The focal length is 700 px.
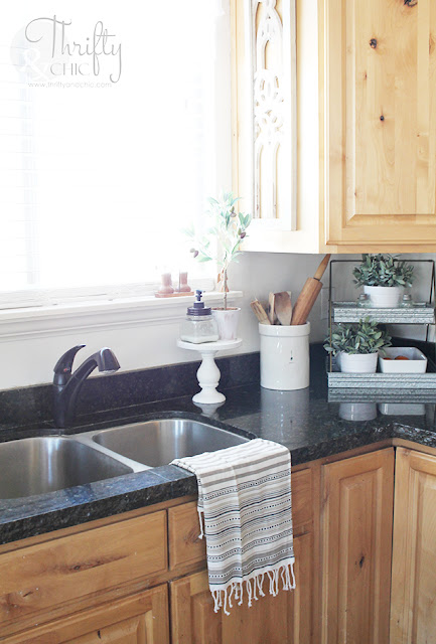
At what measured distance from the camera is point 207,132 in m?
2.22

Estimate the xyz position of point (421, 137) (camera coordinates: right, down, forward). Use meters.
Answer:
(0.56, -0.51, 1.94)

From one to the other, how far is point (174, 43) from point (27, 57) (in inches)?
19.1

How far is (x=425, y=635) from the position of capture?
71.6 inches

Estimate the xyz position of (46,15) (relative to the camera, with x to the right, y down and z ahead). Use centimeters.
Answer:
(-46, -82, 187)

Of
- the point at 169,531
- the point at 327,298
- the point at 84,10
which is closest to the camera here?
the point at 169,531

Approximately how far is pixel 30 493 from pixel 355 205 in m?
1.15

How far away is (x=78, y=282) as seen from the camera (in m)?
2.00

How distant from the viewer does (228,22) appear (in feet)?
7.22

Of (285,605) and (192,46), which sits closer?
(285,605)

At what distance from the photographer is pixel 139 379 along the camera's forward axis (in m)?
2.08

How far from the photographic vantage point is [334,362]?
235 cm

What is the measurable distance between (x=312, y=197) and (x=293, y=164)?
119 mm

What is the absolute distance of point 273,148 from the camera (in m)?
2.07

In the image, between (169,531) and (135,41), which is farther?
(135,41)

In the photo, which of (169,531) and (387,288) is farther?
(387,288)

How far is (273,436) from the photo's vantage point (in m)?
1.74

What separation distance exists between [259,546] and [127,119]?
4.09 feet

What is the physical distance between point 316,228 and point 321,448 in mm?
627

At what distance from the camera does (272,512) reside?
5.16ft

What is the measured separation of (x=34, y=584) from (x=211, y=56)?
1626 millimetres

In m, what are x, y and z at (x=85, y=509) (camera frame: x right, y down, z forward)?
(-0.25, 0.35, 1.32)

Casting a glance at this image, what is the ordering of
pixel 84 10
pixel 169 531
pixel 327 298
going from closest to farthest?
pixel 169 531
pixel 84 10
pixel 327 298
